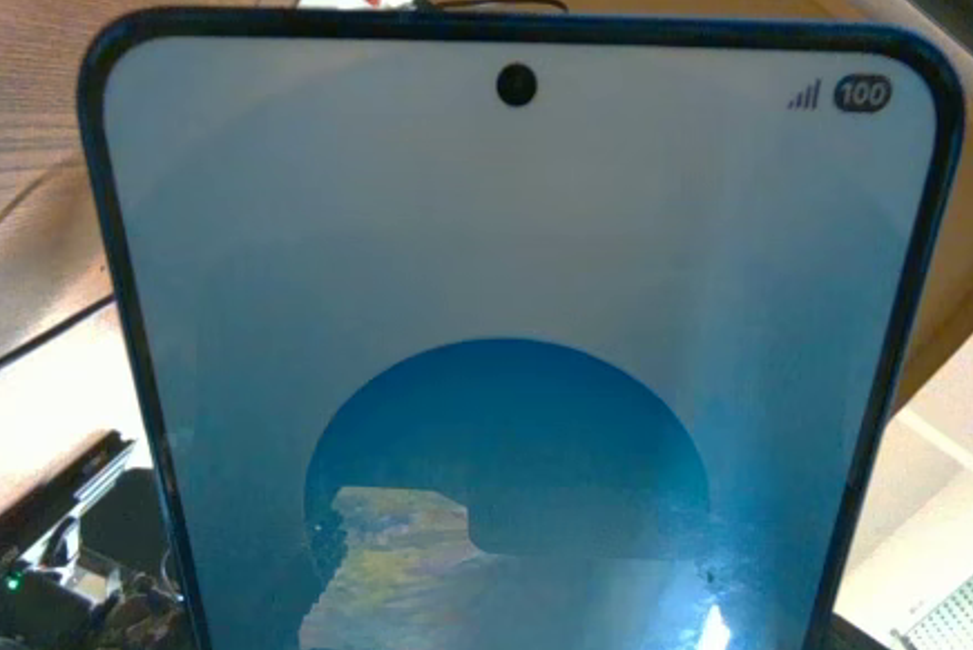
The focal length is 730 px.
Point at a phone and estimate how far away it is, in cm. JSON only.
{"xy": [523, 246], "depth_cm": 6.8}
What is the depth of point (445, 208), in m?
0.067
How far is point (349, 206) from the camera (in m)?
0.067
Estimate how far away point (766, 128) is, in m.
0.064
